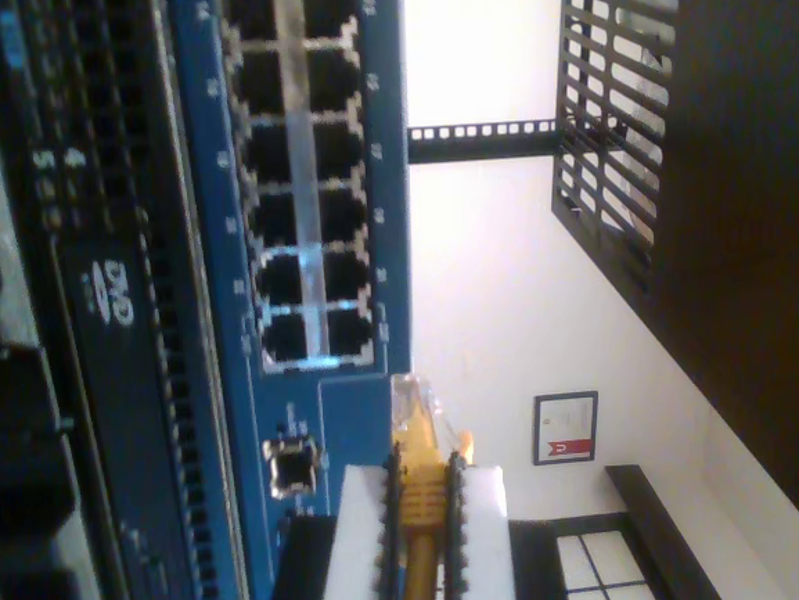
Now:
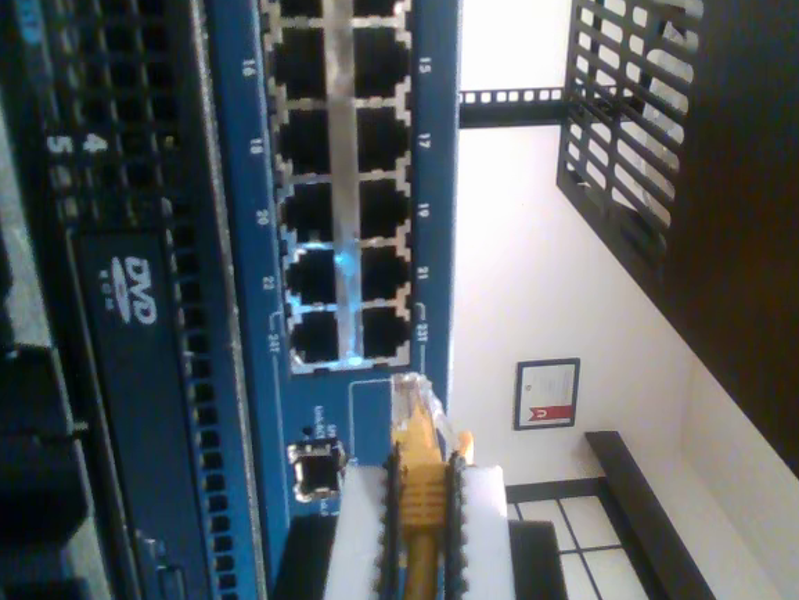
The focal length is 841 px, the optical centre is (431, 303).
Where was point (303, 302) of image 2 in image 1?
[272, 304]
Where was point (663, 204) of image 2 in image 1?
[647, 223]
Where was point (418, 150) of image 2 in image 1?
[371, 160]
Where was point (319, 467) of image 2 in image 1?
[293, 463]
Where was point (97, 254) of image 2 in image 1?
[79, 259]
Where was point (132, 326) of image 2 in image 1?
[112, 326]
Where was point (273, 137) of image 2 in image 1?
[238, 150]
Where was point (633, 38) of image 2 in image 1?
[614, 65]
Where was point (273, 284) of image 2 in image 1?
[243, 287]
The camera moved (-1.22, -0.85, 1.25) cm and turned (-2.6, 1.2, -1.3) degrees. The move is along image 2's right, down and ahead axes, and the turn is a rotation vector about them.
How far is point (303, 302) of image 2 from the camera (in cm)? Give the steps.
Same point in image 1: (272, 304)
Lens distortion: small
Corrected for the turn = (272, 304) rotated by (2.6, -1.2, 1.3) degrees = (254, 262)
Shift in x = 254 − 303 = -49 px
Pixels from centre = 254 − 431 = -177 px
Depth = (focal length × move right − pixels from centre × move ahead) ÷ shift = (841 × (-1.22) − (-177) × 1.25) ÷ (-49) = (-1026.02 − (-221.25)) ÷ (-49) = -804.77 ÷ (-49) = 16.4 cm
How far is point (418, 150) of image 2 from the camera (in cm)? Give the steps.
Same point in image 1: (371, 160)
Lens distortion: small
Corrected for the turn = (371, 160) rotated by (2.6, -1.2, 1.3) degrees = (356, 119)
Shift in x = 356 − 418 = -62 px
Pixels from centre = 356 − 431 = -75 px
Depth = (focal length × move right − pixels from centre × move ahead) ÷ shift = (841 × (-1.22) − (-75) × 1.25) ÷ (-62) = (-1026.02 − (-93.75)) ÷ (-62) = -932.27 ÷ (-62) = 15.0 cm
